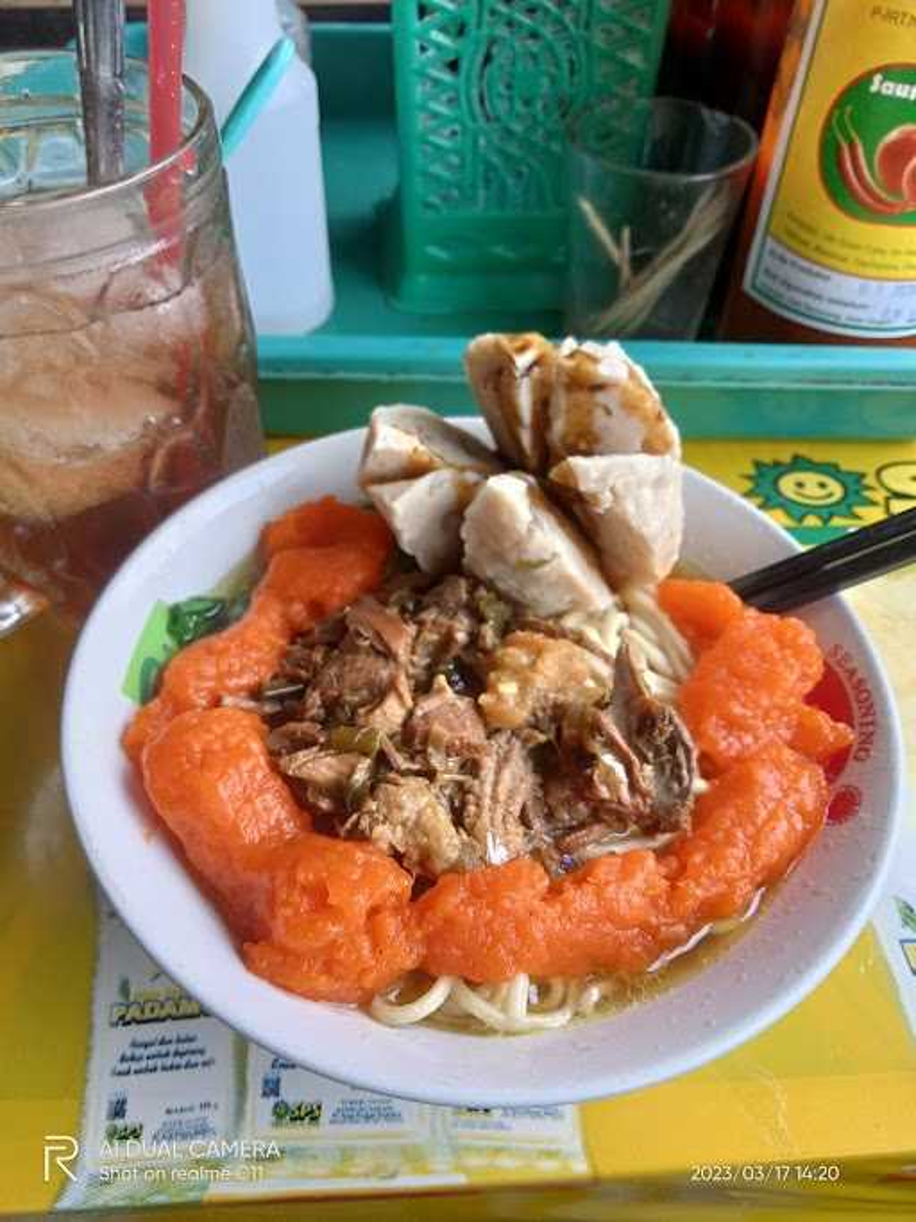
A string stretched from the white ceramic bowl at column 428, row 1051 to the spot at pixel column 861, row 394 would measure 25 cm.
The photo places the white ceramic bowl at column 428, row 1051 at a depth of 28 cm.
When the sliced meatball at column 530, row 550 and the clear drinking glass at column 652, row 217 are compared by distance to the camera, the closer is the sliced meatball.
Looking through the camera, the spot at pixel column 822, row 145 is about 39 cm away.
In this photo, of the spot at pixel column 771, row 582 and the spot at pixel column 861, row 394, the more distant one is the spot at pixel column 861, row 394.
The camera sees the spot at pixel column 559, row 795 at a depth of 32 cm.
